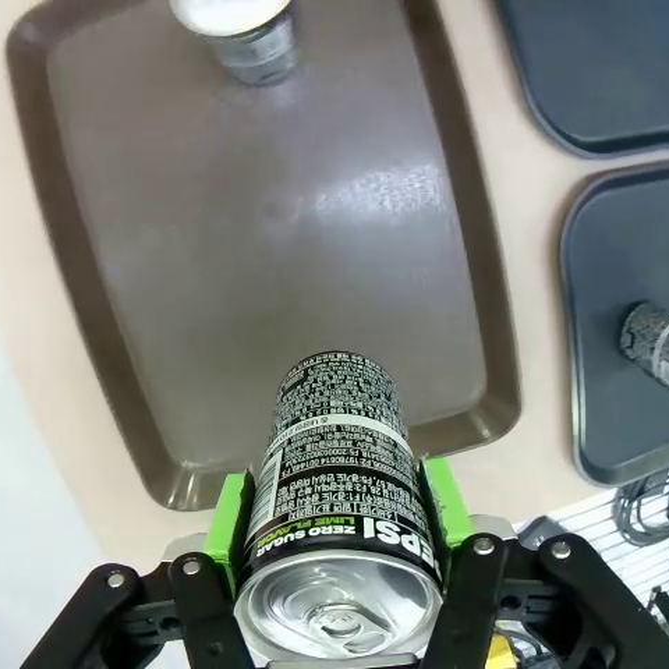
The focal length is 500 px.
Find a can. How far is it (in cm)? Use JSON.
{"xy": [340, 577], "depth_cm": 9.7}
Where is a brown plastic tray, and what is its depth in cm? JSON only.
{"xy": [240, 230], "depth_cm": 32.4}
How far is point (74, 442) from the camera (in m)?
0.387
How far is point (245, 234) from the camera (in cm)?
32.5
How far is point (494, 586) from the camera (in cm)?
8.3
